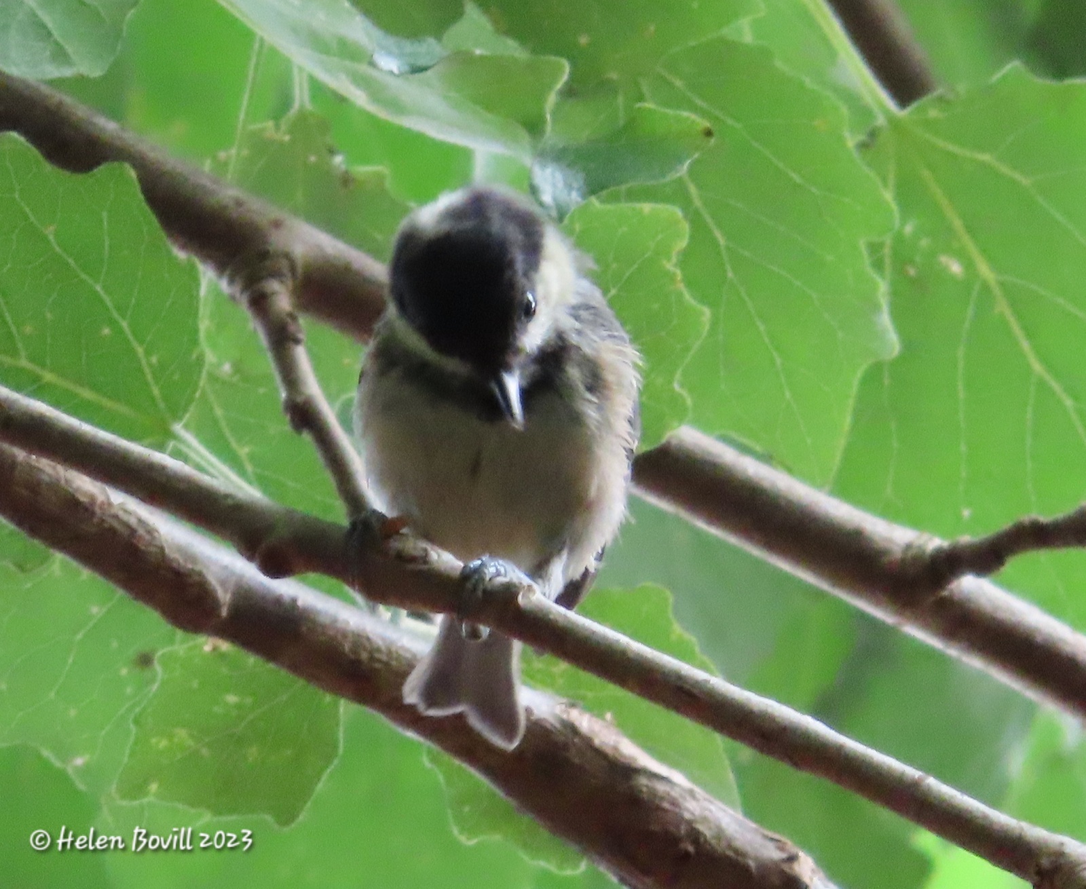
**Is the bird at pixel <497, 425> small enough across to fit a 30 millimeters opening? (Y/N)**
N

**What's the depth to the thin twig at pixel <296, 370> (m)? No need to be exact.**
0.30 meters or so.

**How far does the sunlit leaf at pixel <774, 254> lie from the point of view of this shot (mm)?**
Roughly 344 millimeters.

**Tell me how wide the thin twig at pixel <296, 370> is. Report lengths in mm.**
6 millimeters wide.

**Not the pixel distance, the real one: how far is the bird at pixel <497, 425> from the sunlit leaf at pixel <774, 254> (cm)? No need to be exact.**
Approximately 6 centimeters.

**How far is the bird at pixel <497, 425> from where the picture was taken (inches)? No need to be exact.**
Maybe 14 inches.

